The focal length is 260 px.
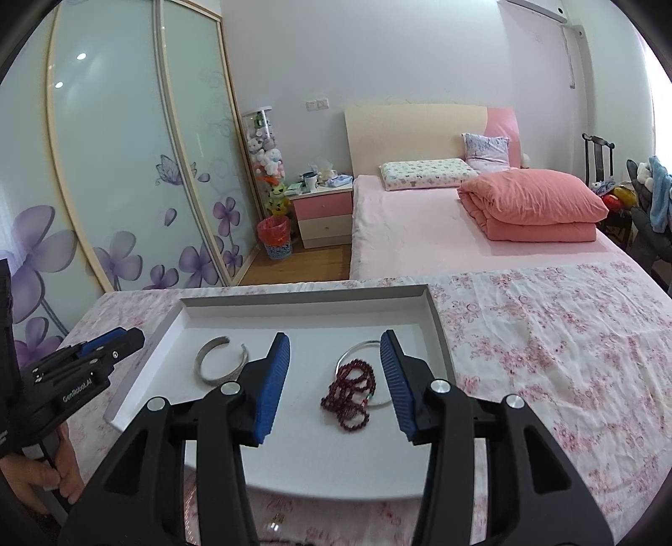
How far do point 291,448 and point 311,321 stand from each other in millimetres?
146

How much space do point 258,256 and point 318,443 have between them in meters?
2.05

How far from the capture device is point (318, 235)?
6.531 feet

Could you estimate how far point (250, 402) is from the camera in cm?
7.2

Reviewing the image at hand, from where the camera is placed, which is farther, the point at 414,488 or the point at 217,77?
the point at 217,77

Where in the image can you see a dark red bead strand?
(351,397)

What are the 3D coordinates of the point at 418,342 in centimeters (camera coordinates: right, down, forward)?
(8.2, 6.9, 24.0)

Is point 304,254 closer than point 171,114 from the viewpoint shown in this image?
No

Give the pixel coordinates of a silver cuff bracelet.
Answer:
(212,363)

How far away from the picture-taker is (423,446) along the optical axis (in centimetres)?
15.4

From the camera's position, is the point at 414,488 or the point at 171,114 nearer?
the point at 414,488

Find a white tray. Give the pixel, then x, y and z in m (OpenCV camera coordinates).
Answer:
(437, 332), at (0.094, 0.055, 0.222)

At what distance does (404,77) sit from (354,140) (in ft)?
2.26

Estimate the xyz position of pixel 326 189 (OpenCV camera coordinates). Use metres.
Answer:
(-0.065, -0.597, 1.799)

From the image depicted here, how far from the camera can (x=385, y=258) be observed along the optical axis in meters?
0.96

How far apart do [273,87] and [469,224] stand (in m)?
1.80

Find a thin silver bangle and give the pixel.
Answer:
[357,348]

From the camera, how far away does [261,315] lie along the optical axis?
0.996 ft

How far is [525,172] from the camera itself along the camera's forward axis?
91.9 centimetres

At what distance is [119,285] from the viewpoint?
2.676 feet

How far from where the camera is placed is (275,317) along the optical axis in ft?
0.99

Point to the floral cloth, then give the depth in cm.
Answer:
(546, 336), 20.3 cm
